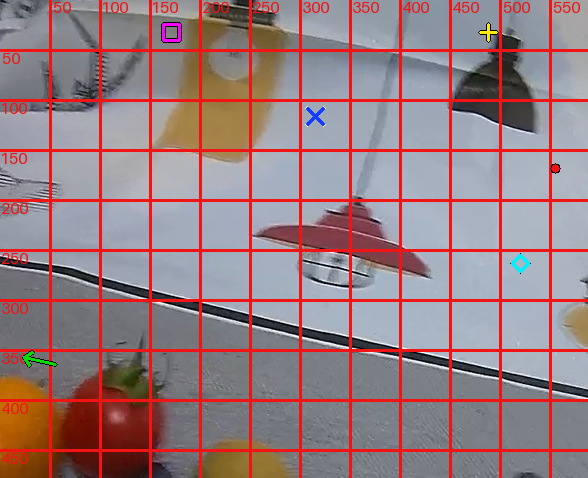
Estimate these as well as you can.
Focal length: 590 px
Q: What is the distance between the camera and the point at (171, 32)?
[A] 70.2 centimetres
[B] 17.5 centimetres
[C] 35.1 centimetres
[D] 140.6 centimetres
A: C
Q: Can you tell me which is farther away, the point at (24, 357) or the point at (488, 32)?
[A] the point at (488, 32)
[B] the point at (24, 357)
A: A
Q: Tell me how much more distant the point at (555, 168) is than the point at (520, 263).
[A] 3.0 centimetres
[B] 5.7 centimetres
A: B
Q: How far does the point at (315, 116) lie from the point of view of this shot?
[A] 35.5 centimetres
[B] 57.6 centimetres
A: A
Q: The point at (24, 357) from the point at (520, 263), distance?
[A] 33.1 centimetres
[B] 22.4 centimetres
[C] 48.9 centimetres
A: B
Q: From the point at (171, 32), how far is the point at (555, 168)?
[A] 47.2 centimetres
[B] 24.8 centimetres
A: B
